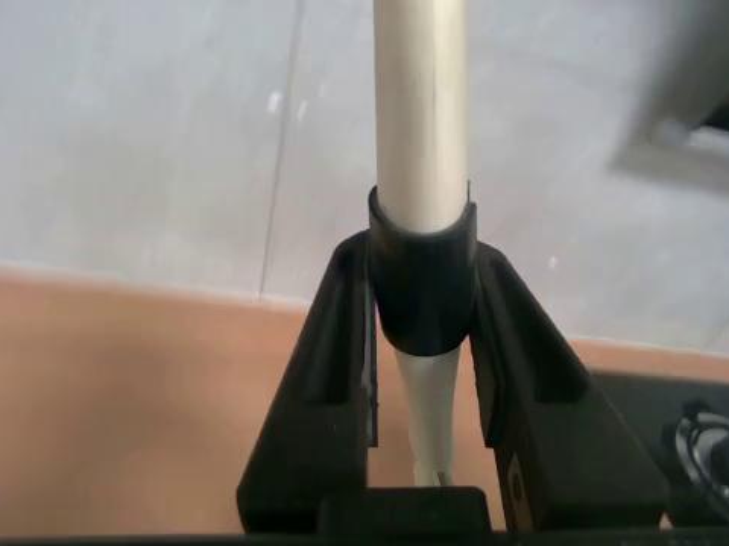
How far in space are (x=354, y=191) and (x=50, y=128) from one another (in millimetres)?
344

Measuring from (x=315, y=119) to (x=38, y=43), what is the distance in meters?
0.279

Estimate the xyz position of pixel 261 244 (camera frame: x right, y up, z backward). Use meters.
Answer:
(-0.137, 0.037, -0.674)

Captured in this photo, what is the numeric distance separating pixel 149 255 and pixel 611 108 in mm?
605

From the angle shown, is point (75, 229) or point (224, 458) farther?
point (75, 229)

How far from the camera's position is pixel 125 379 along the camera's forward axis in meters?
0.560

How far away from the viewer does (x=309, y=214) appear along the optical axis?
0.650 meters

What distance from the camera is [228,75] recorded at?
536 millimetres

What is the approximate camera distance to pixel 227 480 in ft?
1.611

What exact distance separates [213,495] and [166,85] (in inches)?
16.60

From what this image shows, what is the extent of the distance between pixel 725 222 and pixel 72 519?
2.717ft

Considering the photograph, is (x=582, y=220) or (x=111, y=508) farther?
(x=582, y=220)

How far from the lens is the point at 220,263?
2.264ft

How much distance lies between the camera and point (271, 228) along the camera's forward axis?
2.159 ft

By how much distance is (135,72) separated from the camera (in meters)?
0.525

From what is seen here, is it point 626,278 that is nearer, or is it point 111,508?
point 111,508

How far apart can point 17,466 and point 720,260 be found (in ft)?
2.963

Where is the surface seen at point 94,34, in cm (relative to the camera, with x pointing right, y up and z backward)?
(-26.6, 23.6, -50.0)

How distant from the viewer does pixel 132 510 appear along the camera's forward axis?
0.448 m

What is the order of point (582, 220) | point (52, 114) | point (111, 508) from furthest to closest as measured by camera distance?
point (582, 220) → point (52, 114) → point (111, 508)

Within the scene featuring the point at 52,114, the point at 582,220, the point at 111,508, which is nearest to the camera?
the point at 111,508

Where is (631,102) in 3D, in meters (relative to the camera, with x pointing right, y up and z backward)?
(0.306, 0.196, -0.560)

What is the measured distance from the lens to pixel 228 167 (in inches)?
23.60
